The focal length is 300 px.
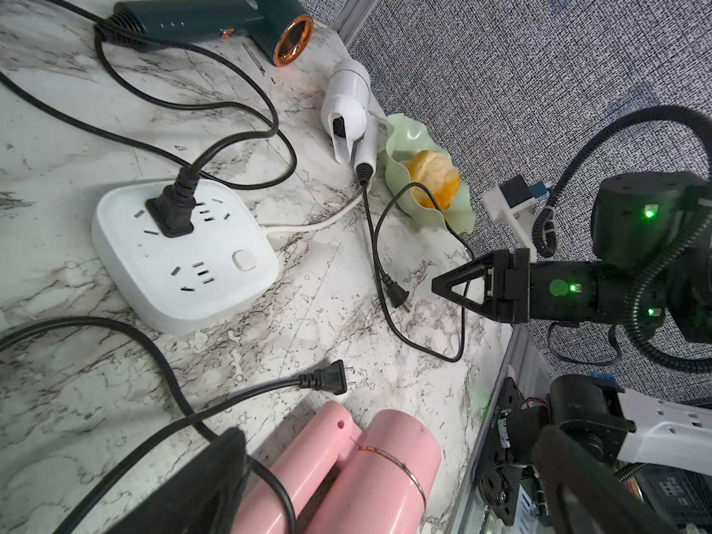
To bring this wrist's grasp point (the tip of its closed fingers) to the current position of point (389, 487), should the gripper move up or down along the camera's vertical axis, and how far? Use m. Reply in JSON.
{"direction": "down", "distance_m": 0.085}

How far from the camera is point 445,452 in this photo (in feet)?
1.059

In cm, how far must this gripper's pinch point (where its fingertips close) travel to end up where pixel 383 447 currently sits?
14.1

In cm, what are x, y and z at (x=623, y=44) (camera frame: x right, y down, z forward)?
(42.6, -33.3, 43.8)

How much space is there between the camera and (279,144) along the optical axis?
1.197ft

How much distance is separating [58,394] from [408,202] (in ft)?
1.271

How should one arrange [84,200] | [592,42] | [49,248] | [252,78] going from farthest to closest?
[592,42] → [252,78] → [84,200] → [49,248]

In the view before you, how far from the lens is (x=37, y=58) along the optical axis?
0.787 feet

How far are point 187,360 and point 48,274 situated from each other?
86 millimetres

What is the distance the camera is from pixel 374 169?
437 mm

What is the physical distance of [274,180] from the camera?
13.05 inches

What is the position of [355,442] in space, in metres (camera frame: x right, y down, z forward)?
(0.001, 0.124, 0.225)

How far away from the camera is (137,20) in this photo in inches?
10.85

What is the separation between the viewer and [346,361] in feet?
0.958

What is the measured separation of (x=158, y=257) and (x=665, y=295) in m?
0.373

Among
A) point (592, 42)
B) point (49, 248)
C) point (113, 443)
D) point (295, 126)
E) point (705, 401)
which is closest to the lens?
point (113, 443)

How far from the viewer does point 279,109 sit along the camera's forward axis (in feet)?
1.296

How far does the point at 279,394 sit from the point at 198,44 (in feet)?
1.165

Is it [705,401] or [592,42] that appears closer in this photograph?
[592,42]

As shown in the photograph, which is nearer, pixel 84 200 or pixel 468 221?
pixel 84 200

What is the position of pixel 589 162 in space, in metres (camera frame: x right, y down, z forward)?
(0.423, -0.177, 0.500)

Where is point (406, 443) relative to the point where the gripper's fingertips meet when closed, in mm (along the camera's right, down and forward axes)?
(29, 72, 124)

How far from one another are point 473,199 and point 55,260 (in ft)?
2.060

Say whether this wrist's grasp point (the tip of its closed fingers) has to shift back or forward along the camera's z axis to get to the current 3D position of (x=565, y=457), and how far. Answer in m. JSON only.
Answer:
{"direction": "back", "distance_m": 0.029}

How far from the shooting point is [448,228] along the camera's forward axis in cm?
47.0

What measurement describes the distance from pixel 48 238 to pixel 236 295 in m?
0.107

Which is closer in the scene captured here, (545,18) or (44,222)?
(44,222)
